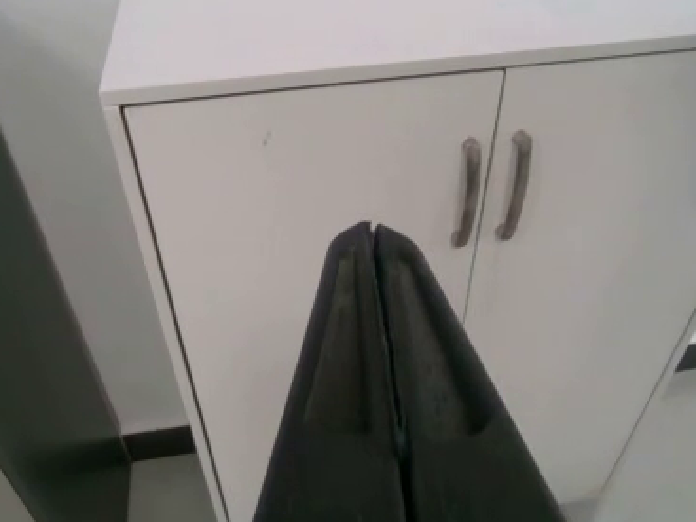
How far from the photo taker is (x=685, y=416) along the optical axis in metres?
1.125

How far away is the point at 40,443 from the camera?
0.659 m

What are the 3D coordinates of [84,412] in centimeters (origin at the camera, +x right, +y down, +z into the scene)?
(-35.0, 20.0, 81.7)

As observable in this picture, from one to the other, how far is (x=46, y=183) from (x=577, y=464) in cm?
72.3

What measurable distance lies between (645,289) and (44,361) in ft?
2.061

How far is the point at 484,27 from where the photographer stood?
440 mm

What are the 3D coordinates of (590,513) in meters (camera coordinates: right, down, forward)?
(0.344, 0.359, 0.909)

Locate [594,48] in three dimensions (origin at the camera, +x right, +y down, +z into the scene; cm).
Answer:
(15.9, -13.8, 41.7)

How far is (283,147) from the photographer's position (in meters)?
0.411

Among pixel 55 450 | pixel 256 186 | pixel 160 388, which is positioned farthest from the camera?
pixel 160 388

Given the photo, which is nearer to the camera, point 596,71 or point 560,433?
point 596,71

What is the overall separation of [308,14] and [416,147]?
0.132m

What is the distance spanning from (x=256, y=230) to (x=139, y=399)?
2.061ft

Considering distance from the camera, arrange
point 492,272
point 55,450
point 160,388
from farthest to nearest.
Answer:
1. point 160,388
2. point 55,450
3. point 492,272

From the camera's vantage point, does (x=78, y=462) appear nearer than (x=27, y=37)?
No

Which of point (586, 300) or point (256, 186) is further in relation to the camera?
point (586, 300)

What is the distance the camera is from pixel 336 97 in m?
0.397

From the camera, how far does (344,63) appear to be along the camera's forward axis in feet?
1.278

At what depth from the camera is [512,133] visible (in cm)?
44.7

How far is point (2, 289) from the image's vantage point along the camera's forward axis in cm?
60.5

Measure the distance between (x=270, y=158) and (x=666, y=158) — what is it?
0.996 ft

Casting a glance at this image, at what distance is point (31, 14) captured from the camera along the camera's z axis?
0.591 metres

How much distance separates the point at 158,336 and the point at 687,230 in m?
0.663
